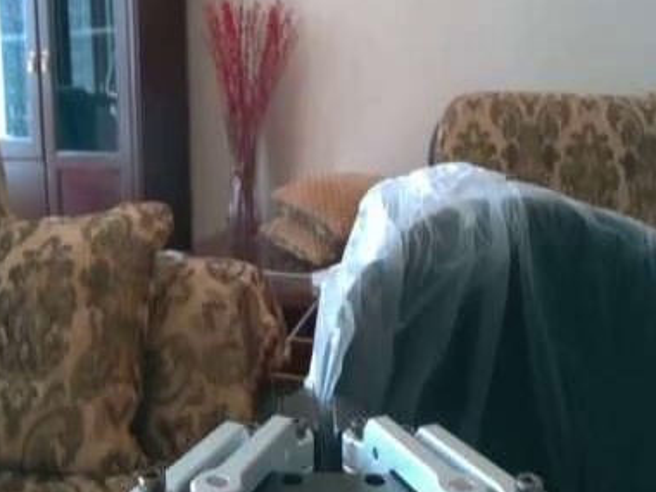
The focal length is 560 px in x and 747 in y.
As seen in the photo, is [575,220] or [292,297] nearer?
[575,220]

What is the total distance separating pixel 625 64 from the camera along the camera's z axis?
2.169 m

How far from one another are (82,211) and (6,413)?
1.447 m

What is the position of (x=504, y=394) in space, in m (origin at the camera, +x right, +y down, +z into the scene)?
(0.081, 0.051, 0.266)

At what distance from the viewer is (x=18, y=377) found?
0.980m

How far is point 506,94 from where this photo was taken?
2.044 m

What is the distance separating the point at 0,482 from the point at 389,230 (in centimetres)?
92.6

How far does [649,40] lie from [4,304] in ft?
7.316

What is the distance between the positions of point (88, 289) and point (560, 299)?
0.932 meters

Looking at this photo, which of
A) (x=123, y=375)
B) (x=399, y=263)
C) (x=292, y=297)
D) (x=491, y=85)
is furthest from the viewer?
(x=491, y=85)

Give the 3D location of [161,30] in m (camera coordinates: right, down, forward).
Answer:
(-0.727, -0.705, 2.364)

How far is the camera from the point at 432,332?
25.9 cm

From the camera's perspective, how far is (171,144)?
2483 mm

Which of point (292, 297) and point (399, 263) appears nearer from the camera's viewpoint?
point (399, 263)

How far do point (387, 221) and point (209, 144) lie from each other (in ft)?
8.028

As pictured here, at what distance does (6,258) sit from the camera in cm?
109.4

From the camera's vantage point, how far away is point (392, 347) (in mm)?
252

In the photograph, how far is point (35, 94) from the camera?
2341 millimetres

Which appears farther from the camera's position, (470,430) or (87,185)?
(87,185)

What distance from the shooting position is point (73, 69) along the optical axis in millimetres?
2332

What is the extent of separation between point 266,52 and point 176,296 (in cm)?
146.2

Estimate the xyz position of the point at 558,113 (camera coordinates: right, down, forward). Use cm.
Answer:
(79.2, -34.8, 197.8)

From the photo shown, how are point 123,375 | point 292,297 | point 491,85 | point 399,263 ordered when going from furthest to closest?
1. point 491,85
2. point 292,297
3. point 123,375
4. point 399,263
